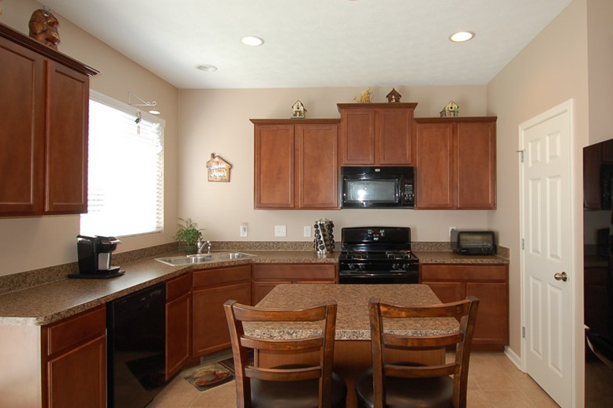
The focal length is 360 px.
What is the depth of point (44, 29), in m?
2.10
